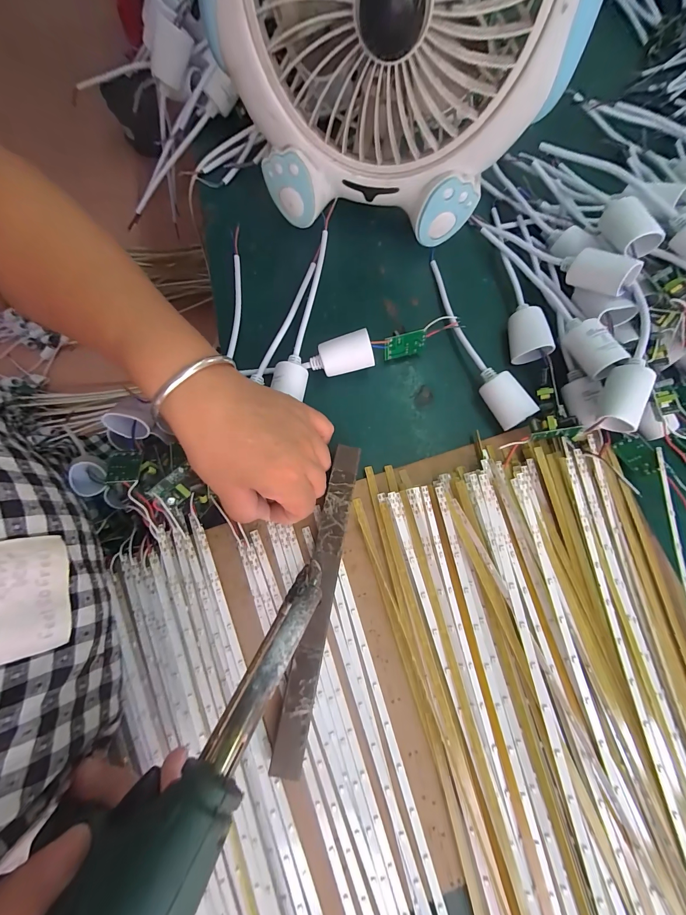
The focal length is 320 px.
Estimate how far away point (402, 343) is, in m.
0.28
